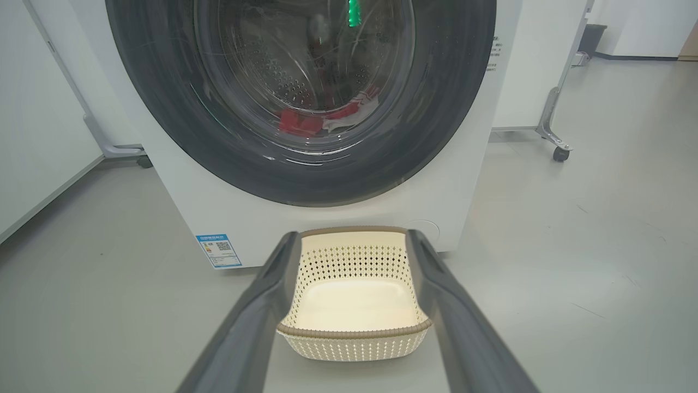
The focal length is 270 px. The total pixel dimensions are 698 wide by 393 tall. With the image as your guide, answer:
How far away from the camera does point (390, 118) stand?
0.41m

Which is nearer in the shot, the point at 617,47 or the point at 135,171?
the point at 135,171

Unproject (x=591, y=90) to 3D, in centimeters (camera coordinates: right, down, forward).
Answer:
(159.5, -79.4, 169.2)

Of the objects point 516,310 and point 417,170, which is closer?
point 417,170

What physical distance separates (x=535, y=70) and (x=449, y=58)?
856 mm

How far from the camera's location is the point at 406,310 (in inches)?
21.24

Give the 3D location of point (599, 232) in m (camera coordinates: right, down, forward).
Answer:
(0.675, 0.059, 0.702)

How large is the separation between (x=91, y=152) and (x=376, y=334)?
122.7cm

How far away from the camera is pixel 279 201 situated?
45.4 centimetres

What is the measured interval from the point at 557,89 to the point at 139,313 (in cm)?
147.1

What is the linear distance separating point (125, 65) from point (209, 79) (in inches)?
3.88

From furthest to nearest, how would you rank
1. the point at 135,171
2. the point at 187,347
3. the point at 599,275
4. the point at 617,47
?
the point at 617,47 → the point at 135,171 → the point at 599,275 → the point at 187,347

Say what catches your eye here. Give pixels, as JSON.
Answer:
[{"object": "white panel", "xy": [33, 136]}]

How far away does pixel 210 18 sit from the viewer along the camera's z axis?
344 mm

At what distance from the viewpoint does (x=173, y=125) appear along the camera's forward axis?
37.2 centimetres

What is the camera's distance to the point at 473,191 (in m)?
0.52

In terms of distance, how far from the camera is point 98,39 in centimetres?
32.5

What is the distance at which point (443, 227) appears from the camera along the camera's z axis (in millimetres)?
574
